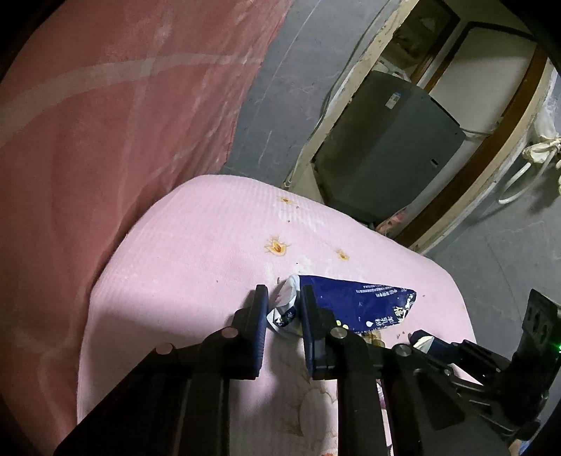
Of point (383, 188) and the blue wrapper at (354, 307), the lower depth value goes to the blue wrapper at (354, 307).
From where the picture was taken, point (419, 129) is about 795 mm away.
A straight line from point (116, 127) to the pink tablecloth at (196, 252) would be 89 mm long.
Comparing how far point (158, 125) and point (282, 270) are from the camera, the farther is point (282, 270).
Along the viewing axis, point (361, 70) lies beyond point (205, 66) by 276 mm.
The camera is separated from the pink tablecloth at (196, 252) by 130 mm.
